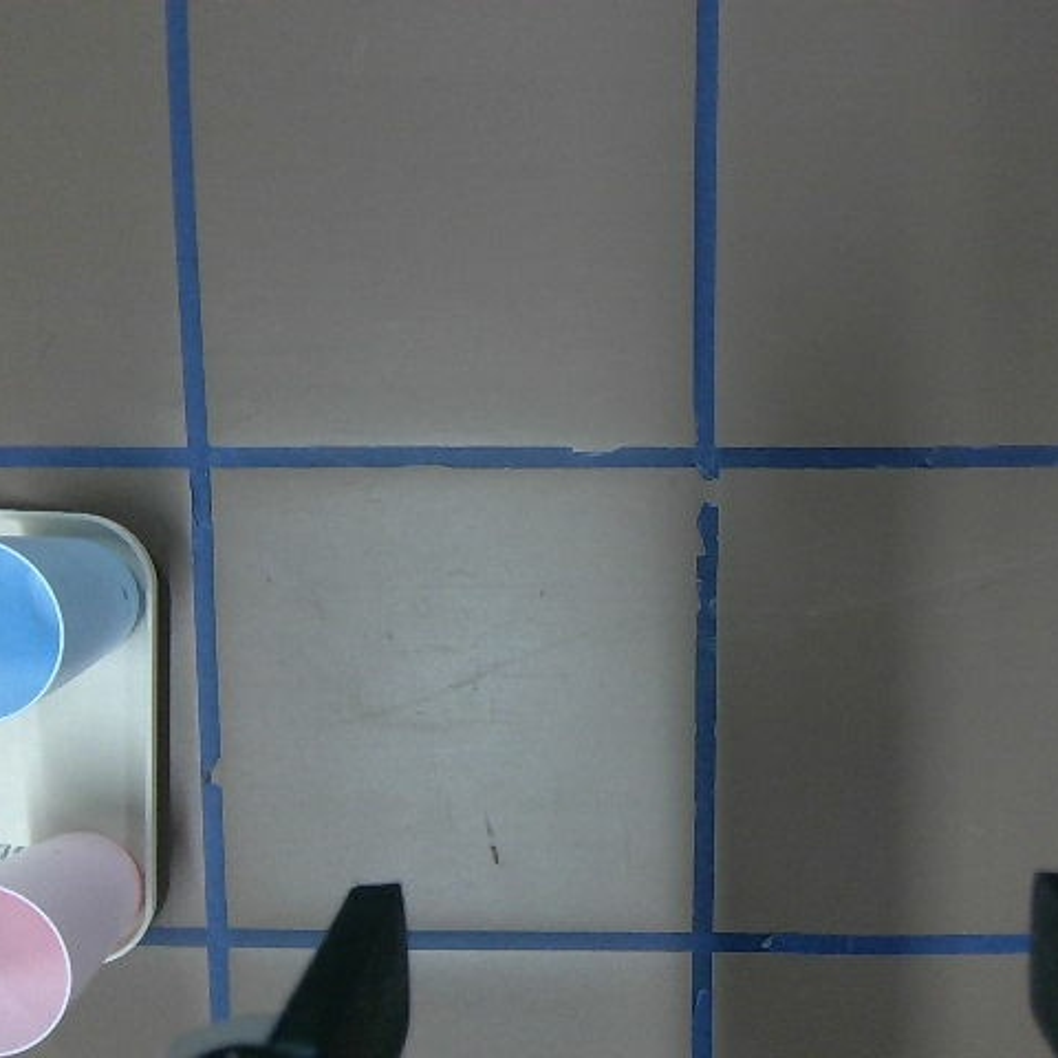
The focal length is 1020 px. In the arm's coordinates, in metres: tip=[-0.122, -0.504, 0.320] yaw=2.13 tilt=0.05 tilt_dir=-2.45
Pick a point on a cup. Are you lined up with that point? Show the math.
Cup: at (23, 611)
Where the gripper would land: (671, 608)
Error right in the image: about -0.297 m
Error up in the image: about 0.008 m
Image right, in the arm's axes = (cos(yaw), sin(yaw)) = (cos(2.13), sin(2.13)) = (-0.531, 0.848)
Image up, in the arm's axes = (-sin(yaw), cos(yaw)) = (-0.848, -0.531)
Move = error right * image right + error up * image up = -0.297 * (-0.531, 0.848) + 0.008 * (-0.848, -0.531) = (0.151, -0.256) m
Goal = tip + move = (-0.122, -0.504) + (0.151, -0.256) = (0.029, -0.760) m
Distance to move = sqrt(0.151^2 + (-0.256)^2) = 0.297 m
Lined up (within 0.02 m)? 0.297 >= 0.02, so no
